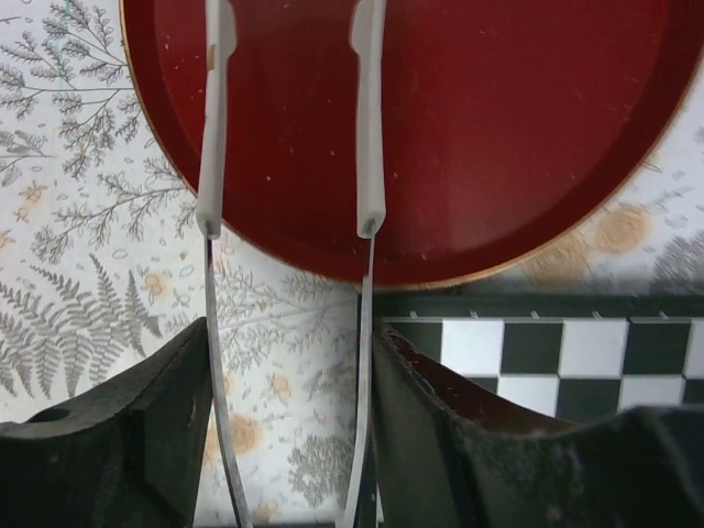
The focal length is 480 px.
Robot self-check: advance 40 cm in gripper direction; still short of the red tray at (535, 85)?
no

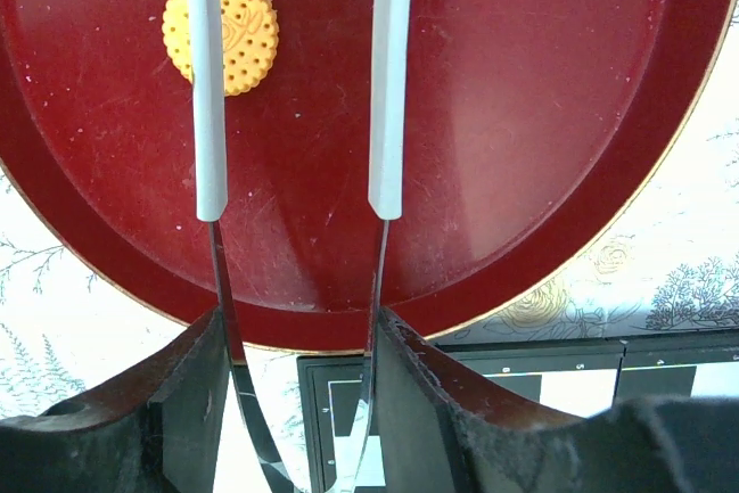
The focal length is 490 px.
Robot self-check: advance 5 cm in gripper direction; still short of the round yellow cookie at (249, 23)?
yes

